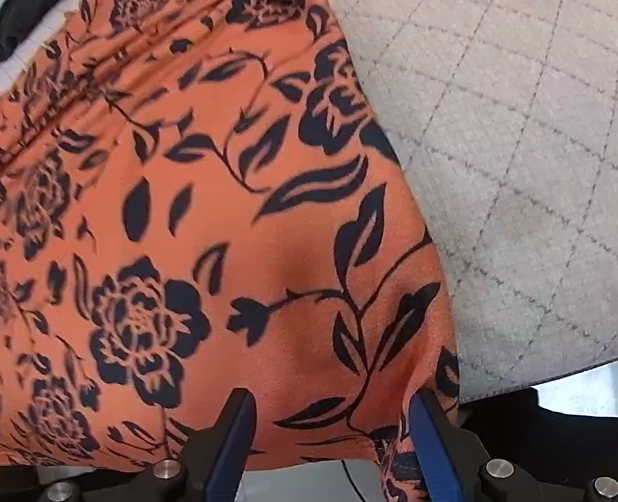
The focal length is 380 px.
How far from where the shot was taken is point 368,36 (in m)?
0.159

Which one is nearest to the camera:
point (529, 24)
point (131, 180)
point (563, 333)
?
point (563, 333)

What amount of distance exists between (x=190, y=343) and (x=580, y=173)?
0.166m

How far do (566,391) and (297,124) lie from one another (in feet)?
2.326

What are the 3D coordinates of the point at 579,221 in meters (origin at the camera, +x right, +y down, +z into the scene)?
(0.091, -0.013, 0.105)

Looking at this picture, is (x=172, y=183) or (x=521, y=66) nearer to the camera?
(x=521, y=66)

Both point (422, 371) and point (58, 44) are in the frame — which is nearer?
point (422, 371)

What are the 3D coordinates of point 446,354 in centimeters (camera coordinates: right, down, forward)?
(4.4, 3.2, 11.2)

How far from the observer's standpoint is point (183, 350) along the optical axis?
151mm

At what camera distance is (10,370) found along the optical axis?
7.74 inches

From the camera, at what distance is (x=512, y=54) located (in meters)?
0.131

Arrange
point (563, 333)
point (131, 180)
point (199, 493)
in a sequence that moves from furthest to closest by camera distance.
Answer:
point (131, 180), point (563, 333), point (199, 493)

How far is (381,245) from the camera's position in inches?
4.88

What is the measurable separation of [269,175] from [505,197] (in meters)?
0.087

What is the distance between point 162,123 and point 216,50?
2.01 inches

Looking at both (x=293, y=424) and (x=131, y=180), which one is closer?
(x=293, y=424)

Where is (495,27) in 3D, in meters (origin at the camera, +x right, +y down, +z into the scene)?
(0.083, -0.107, 0.138)

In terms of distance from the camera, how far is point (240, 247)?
14.3 cm

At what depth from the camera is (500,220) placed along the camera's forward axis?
11.5 centimetres

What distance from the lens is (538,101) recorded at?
12.1cm

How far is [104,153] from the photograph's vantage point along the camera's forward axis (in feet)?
0.626

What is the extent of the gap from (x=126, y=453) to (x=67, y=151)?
0.191 metres

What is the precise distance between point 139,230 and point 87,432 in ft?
0.412
